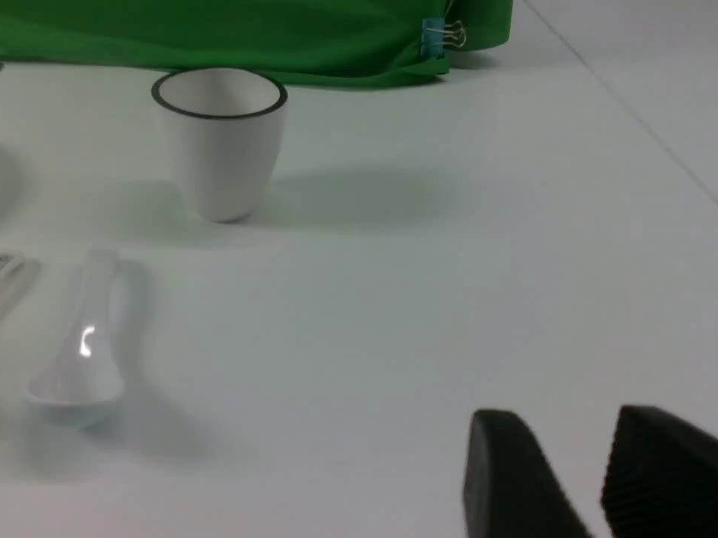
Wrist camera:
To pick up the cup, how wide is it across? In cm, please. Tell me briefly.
Just about 6.5 cm.

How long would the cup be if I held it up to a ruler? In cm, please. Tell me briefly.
Best guess, 9.4 cm.

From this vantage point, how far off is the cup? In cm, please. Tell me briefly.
Roughly 38.9 cm.

